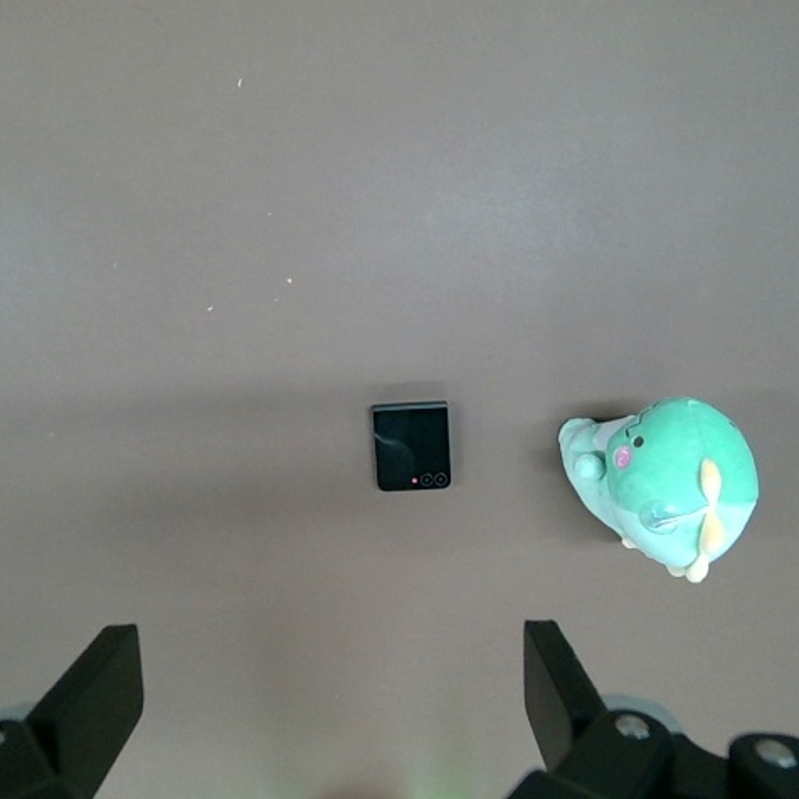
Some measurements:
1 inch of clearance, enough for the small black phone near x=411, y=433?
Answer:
no
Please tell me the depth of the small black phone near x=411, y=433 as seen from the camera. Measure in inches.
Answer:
24.2 inches
